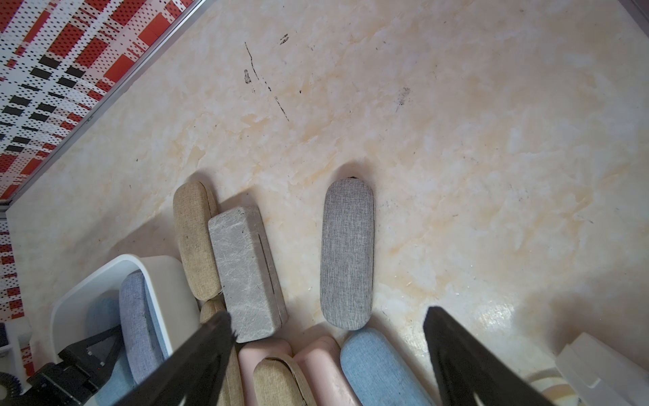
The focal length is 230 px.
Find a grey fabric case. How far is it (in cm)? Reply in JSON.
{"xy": [348, 216], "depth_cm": 26.1}
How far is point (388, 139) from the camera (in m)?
0.282
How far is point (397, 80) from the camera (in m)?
0.282
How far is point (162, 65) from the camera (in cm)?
41.7
